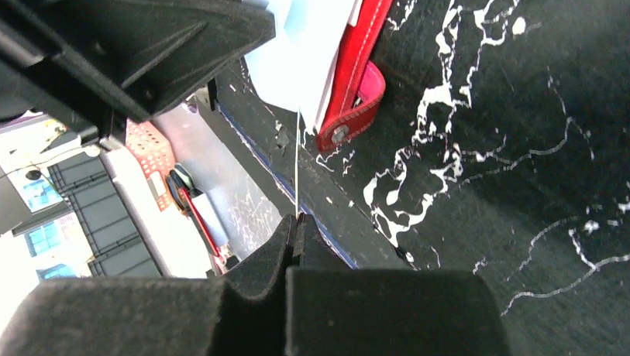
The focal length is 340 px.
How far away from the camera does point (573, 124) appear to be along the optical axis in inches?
4.21

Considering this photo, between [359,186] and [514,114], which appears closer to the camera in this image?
[514,114]

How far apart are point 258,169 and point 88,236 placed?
2.38 meters

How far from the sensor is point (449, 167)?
155 mm

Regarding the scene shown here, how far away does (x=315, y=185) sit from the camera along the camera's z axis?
0.27 metres

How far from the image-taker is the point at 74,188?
7.855 ft

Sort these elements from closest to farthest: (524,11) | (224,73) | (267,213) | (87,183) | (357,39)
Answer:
(524,11) → (357,39) → (224,73) → (267,213) → (87,183)

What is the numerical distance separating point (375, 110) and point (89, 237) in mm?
2577

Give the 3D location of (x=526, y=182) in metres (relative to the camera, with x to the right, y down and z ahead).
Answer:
(0.081, 0.002, 0.128)

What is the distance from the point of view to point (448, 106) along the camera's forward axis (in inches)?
5.56

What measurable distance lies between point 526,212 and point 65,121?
0.20 meters

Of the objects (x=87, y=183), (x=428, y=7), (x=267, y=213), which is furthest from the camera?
(x=87, y=183)

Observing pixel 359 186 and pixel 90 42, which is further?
pixel 359 186

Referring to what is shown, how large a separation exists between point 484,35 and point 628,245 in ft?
0.28

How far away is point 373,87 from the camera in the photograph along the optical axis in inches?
6.50

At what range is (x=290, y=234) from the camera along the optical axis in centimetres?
11.4

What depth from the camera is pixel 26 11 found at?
11.5 cm

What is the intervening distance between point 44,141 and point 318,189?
1272 millimetres

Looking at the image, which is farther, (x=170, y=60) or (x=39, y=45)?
(x=170, y=60)

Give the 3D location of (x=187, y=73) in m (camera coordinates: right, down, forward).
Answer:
(-0.064, -0.053, 0.168)

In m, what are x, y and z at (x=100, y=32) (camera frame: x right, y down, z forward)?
(-0.088, -0.060, 0.138)

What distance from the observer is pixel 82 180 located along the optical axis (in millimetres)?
2424
